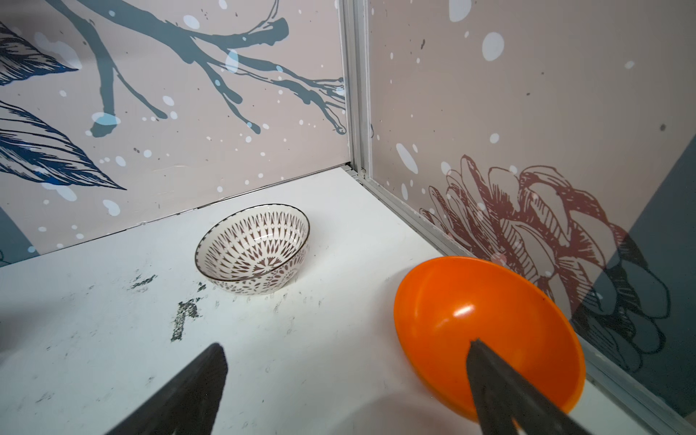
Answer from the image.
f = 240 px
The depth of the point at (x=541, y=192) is 24 centimetres.
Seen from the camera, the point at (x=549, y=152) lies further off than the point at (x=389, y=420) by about 5 centimetres.
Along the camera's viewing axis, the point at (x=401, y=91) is 38 centimetres out.
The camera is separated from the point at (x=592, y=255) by 22 centimetres.
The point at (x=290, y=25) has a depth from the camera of 41 centimetres.
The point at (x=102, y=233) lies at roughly 42 centimetres from the camera.
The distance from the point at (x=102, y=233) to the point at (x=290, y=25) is 46 centimetres.
